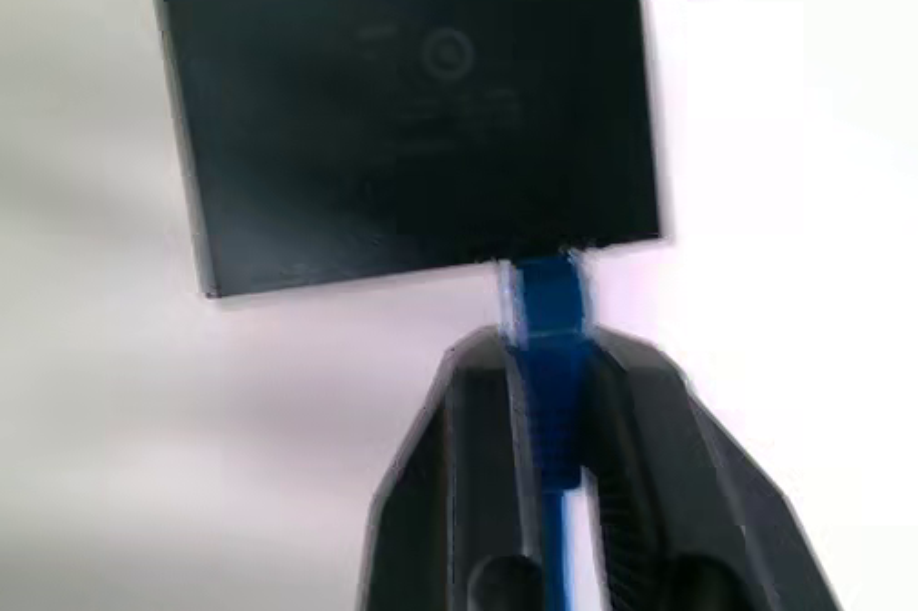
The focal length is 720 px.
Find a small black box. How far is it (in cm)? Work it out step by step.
Pixel: (408, 84)
Opposite edges: (172, 105), (644, 58)
Size in pixels = sqrt((644 - 172)^2 + (105 - 58)^2) = 474 px
Actual size: about 5.2 cm
Distance from the camera = focal length * actual size / size in pixels = 720 * 5.2 / 474 = 7.9 cm
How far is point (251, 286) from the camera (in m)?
0.08
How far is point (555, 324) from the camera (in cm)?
8.4
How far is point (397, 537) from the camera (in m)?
0.06
